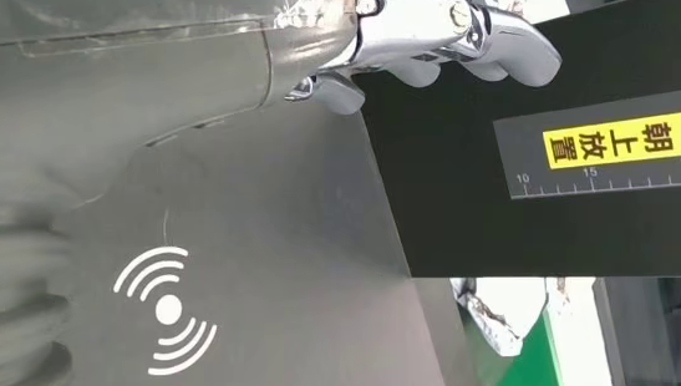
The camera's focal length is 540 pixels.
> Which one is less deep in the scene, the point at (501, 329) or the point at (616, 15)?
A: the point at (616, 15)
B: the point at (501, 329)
A
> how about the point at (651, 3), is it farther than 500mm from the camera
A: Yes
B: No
B
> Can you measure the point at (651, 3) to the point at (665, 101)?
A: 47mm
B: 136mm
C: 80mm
A
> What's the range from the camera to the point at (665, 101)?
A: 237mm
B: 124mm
A
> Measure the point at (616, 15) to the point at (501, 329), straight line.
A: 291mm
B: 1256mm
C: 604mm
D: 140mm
A
